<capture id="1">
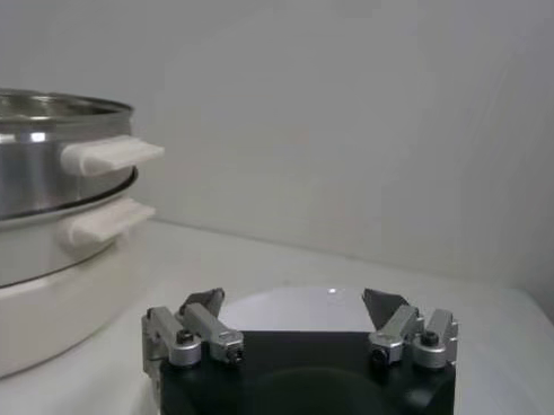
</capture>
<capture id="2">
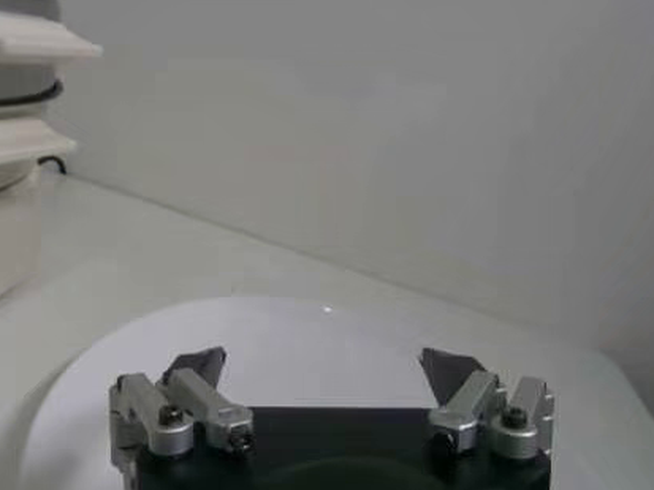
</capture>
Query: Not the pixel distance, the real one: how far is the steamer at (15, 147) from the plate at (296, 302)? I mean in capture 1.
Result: Around 315 millimetres.
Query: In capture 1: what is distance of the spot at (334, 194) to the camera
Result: Around 584 millimetres.
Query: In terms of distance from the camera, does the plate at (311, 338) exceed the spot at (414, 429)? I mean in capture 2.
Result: Yes.
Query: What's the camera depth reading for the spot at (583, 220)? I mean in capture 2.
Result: Around 522 millimetres.
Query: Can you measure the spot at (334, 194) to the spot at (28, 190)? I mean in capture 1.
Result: Around 415 millimetres.
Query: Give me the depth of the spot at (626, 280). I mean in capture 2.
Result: Around 533 millimetres.
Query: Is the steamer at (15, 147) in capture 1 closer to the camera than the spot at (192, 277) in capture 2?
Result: Yes.
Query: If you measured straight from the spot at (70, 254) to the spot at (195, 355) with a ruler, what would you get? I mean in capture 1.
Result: Around 232 millimetres.
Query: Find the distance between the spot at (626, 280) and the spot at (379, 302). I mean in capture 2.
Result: Around 248 millimetres.
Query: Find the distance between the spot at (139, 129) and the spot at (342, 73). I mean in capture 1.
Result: Around 353 millimetres.
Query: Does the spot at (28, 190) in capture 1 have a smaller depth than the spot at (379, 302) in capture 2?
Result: Yes.
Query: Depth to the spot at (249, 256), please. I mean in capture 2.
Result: Around 545 millimetres.
